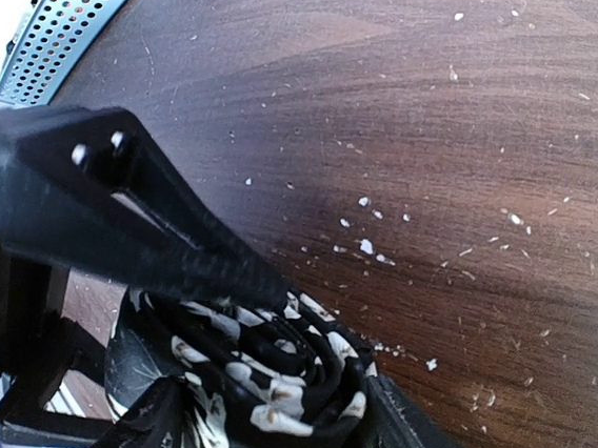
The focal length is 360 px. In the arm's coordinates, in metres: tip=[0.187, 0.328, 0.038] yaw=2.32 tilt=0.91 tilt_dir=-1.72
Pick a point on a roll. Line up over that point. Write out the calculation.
Roll: pixel (240, 360)
Where the gripper would land: (271, 396)
Offset right in the picture ~ 0.006 m, after correcting for the viewing angle (in raw pixels, the point is left of the landing spot)
Offset up in the picture ~ 0.014 m
Picture right, in the arm's axes = (cos(yaw), sin(yaw)) = (cos(2.32), sin(2.32)) = (-0.681, 0.732)
Picture up, in the arm's axes = (-sin(yaw), cos(yaw)) = (-0.732, -0.681)
Move = offset right * picture right + offset up * picture up = 0.006 * (-0.681, 0.732) + 0.014 * (-0.732, -0.681) = (-0.014, -0.005) m
Target = tip + move = (0.187, 0.328) + (-0.014, -0.005) = (0.173, 0.323) m
Length of the move = sqrt((-0.014)**2 + (-0.005)**2) = 0.015 m
Lined up before the move (within 0.02 m)? 0.015 < 0.02, so yes
